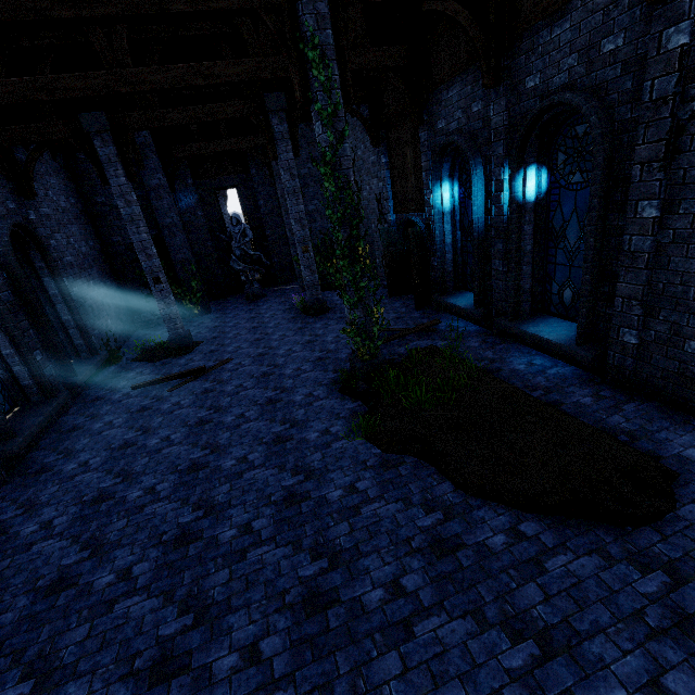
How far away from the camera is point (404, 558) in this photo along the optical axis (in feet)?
12.8

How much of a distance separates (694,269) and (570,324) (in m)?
2.53

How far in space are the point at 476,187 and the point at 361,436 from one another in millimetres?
6165

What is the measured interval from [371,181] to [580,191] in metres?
9.04

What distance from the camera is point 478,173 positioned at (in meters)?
7.84

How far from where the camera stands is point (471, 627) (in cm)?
320

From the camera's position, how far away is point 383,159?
1218 centimetres

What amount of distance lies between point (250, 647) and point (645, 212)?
23.8ft

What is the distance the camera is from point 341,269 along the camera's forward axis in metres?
6.74

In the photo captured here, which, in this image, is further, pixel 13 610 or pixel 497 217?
pixel 497 217

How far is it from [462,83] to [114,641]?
36.3 ft

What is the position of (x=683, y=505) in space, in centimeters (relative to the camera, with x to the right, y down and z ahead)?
(379, 178, 392)

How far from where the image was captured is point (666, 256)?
16.1 ft

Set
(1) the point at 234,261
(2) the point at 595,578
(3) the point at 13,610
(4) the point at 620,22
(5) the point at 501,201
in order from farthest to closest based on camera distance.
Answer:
(1) the point at 234,261 → (5) the point at 501,201 → (4) the point at 620,22 → (3) the point at 13,610 → (2) the point at 595,578

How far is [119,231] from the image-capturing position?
47.5 feet

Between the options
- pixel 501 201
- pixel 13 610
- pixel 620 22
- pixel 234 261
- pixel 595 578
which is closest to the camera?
pixel 595 578

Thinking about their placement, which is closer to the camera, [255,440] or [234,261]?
[255,440]

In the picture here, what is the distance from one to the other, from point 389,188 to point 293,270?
891 centimetres

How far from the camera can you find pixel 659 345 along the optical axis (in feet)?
17.4

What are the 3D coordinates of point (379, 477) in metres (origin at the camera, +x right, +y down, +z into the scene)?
(0.47, 1.90, 5.09)

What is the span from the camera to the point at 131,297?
1538cm

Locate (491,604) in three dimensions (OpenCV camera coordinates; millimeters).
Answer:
(1384, 2470, 3342)

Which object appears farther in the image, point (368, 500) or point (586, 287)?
point (586, 287)
